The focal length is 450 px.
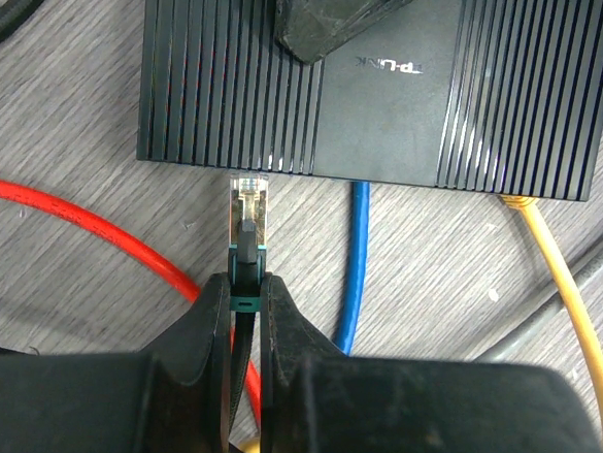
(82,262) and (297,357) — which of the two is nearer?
(297,357)

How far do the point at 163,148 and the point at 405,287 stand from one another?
4.37 inches

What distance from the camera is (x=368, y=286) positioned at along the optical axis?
7.01 inches

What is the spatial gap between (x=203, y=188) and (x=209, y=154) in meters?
0.03

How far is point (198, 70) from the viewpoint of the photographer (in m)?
0.12

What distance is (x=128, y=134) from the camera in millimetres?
143

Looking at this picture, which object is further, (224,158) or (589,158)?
(589,158)

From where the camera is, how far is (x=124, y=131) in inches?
5.60

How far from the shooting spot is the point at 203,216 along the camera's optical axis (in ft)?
0.51

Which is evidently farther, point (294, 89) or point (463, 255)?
point (463, 255)

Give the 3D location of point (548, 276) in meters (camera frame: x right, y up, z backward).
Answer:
(0.105, -0.021, -0.204)

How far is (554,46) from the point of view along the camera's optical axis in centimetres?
14.1

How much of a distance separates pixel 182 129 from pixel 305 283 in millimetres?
76

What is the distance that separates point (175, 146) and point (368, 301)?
99 mm

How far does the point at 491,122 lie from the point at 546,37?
0.099ft

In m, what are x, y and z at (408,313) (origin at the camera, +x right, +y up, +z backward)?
(0.043, -0.035, -0.186)

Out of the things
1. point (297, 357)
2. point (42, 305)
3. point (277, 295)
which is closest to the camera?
point (297, 357)

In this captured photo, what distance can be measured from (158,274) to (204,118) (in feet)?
0.20

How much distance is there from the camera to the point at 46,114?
0.440 ft

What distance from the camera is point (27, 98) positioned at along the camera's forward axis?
132 millimetres

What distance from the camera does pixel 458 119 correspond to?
0.14m

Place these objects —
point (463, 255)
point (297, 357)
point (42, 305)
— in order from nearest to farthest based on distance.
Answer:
point (297, 357)
point (42, 305)
point (463, 255)

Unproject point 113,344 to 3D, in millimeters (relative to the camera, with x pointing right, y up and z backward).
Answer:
(-67, -42, -152)
